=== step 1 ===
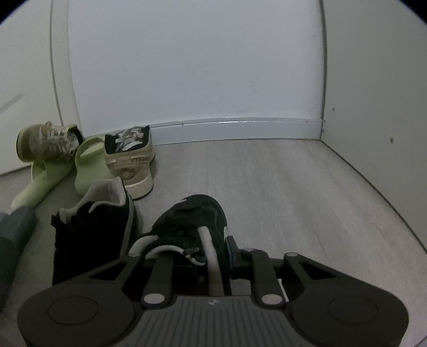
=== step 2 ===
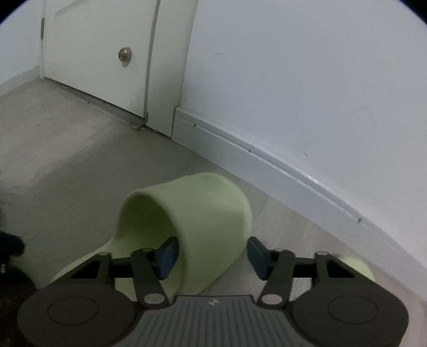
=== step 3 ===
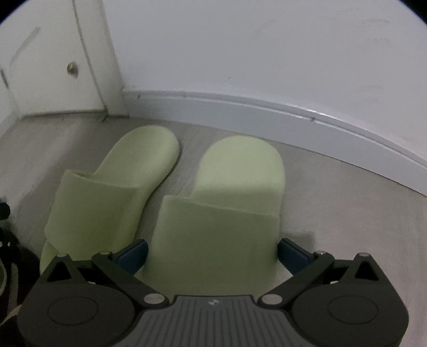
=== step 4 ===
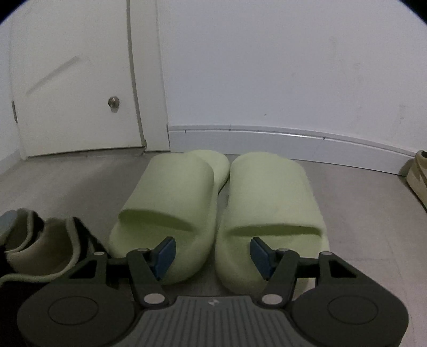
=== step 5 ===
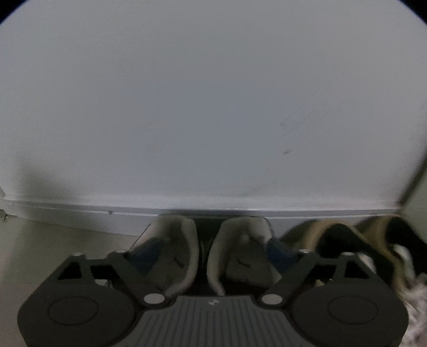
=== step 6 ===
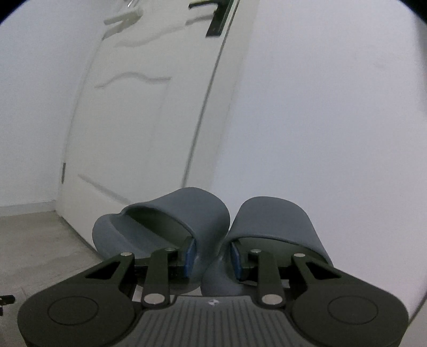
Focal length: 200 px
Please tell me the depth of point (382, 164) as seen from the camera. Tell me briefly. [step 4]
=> Depth: 350 millimeters.
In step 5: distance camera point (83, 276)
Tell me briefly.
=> Roughly 61 millimeters from the viewpoint.
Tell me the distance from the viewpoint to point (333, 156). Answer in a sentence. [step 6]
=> I'd say 432 millimeters.
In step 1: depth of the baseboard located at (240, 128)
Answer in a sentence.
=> The depth is 548 millimeters.
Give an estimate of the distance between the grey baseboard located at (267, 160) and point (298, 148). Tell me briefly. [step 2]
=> approx 52 millimeters
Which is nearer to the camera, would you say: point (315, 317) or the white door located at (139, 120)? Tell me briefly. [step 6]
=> Going with point (315, 317).
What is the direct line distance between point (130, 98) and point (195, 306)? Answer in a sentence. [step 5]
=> That's roughly 163 millimeters.
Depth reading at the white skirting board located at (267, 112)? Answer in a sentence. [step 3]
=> The camera is 269 millimeters from the white skirting board located at (267, 112).
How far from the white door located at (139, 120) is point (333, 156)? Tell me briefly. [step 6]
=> 624 millimeters
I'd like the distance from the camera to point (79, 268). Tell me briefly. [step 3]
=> 67 millimeters from the camera.
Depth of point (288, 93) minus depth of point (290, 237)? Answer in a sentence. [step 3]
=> I'd say 71 millimeters.
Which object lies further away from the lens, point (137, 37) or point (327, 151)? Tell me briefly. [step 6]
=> point (137, 37)
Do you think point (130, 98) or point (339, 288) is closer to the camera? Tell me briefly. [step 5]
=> Point (339, 288), it seems.
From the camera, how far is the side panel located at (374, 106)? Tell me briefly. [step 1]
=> 294 millimeters, roughly.
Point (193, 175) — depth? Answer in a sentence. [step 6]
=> The depth is 560 millimeters.
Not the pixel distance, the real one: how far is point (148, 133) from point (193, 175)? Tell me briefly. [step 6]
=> Best guess: 228 millimeters.
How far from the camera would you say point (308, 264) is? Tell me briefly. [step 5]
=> Estimated at 76 millimeters.
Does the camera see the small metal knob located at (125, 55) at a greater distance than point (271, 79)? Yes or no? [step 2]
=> yes
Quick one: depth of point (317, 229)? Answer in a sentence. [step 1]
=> It's roughly 268 millimeters from the lens.
